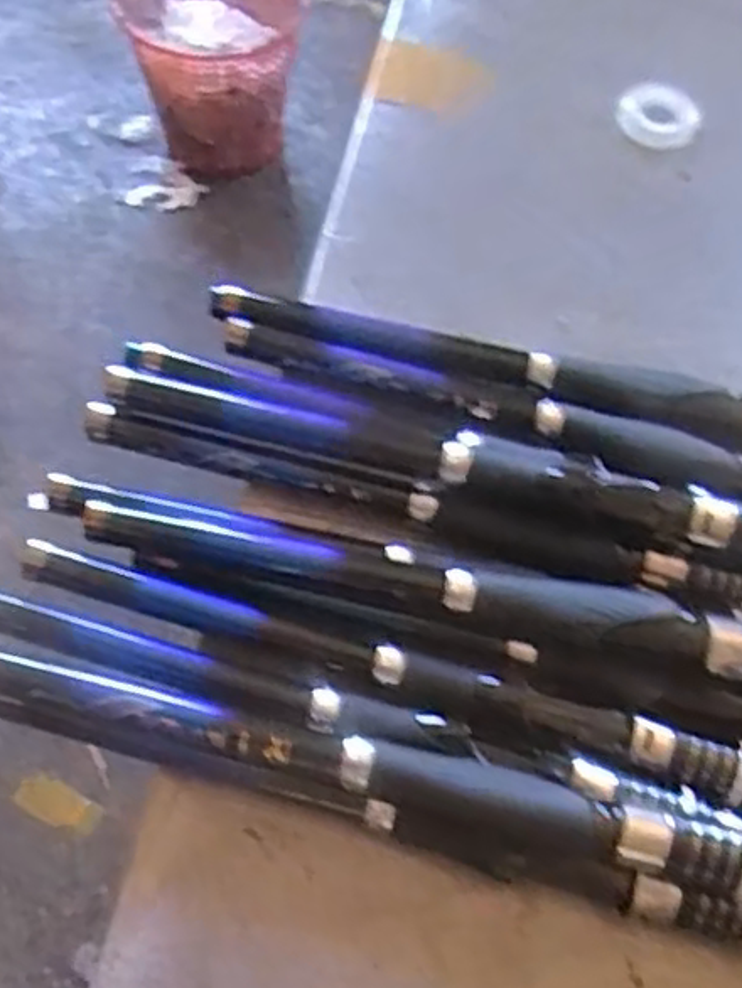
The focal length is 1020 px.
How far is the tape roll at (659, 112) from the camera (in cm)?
64.2
